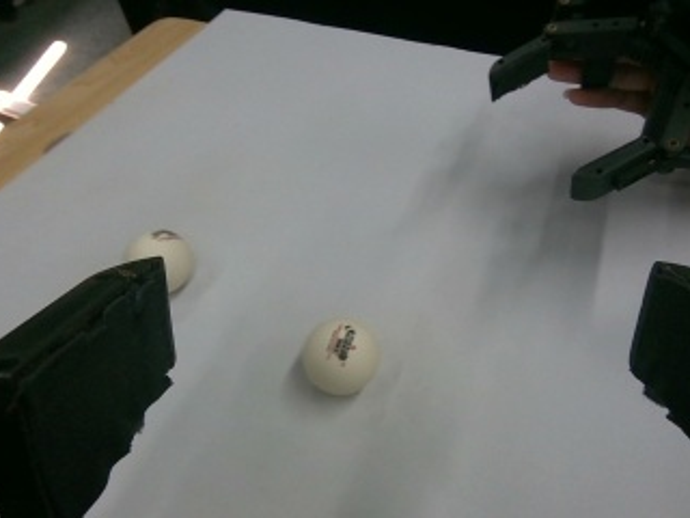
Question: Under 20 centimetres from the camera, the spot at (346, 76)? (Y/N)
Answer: N

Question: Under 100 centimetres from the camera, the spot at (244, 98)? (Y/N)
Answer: Y

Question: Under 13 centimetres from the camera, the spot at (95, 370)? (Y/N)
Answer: Y

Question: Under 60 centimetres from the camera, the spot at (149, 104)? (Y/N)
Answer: Y

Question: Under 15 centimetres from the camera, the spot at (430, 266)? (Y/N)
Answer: N

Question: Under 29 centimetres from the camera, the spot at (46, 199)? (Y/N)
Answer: N

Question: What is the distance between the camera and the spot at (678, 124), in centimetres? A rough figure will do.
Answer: 22 centimetres

